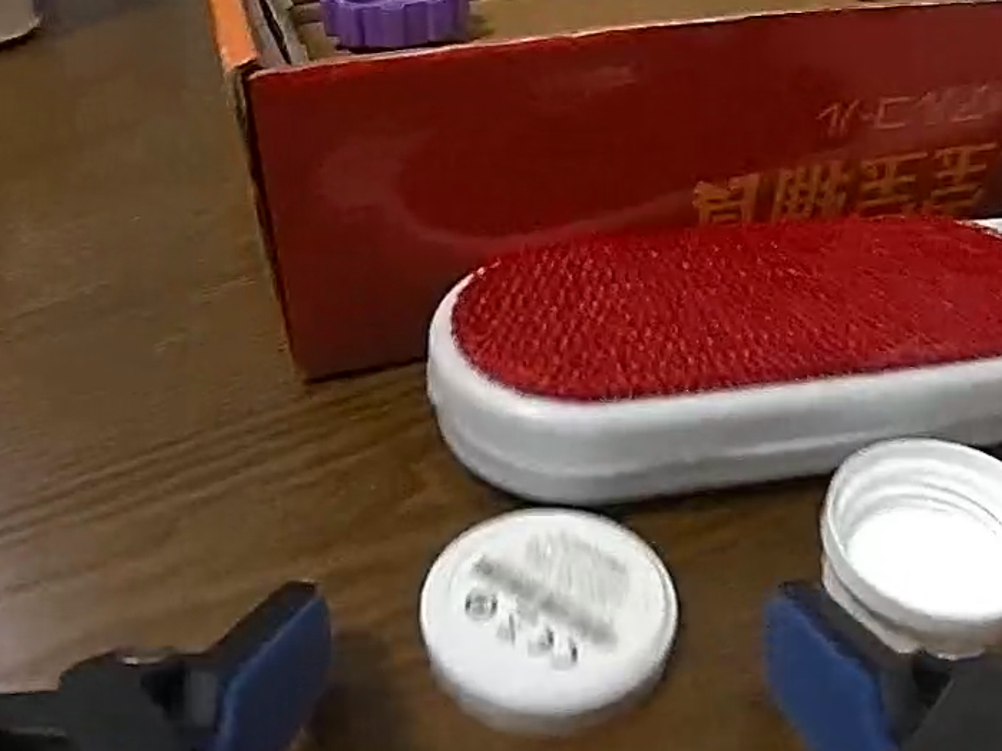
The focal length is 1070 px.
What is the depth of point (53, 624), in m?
0.166
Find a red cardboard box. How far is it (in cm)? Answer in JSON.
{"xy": [700, 131], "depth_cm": 21.2}
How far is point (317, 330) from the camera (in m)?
0.212
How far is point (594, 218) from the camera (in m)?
0.216
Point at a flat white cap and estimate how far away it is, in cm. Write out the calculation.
Position in the image: (549, 625)
Opposite edges: (428, 655), (672, 581)
Size in the image = sqrt((672 - 428)**2 + (655 - 581)**2) = 255 px
True size ~ 4.0 cm
Depth = focal length * true size / size in the image = 1070 * 4.0 / 255 = 16.8 cm
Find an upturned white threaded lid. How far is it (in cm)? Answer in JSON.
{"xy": [939, 539], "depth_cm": 16.4}
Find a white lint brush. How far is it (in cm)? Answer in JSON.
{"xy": [757, 353], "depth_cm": 18.5}
